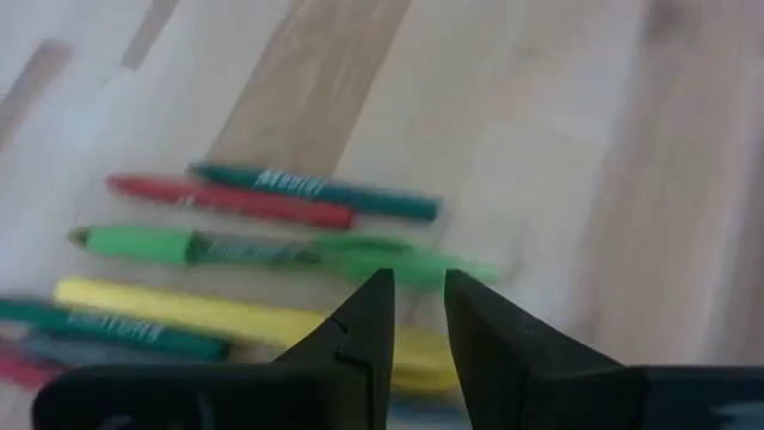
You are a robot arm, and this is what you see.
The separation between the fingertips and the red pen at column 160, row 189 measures 0.095 m.
